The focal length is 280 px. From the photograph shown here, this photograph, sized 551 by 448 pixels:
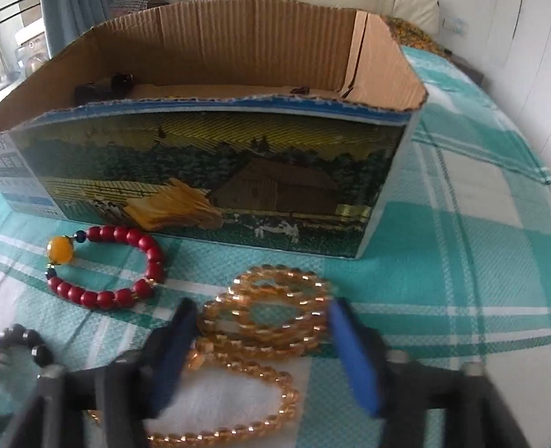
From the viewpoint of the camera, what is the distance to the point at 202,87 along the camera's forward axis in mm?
259

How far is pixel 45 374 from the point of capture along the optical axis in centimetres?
5.0

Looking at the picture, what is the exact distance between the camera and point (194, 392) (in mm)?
98

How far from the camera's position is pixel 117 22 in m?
0.198

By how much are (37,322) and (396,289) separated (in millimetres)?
204

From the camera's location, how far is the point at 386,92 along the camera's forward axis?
5.35 inches

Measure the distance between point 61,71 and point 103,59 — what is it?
0.061 meters

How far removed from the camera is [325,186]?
0.335 feet

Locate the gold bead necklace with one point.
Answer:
[263,323]

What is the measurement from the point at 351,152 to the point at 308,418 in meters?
0.105

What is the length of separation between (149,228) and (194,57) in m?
0.202

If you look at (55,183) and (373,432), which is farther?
(55,183)

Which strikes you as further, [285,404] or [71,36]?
[71,36]

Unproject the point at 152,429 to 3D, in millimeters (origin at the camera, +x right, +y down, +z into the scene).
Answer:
(-51, 88, 84)

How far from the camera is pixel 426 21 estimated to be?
1.501 m

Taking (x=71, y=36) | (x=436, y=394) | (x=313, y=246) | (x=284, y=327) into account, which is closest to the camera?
(x=436, y=394)

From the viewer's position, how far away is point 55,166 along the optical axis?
10.7 centimetres

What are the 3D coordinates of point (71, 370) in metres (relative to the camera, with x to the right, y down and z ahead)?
(-0.101, 0.073, 0.095)
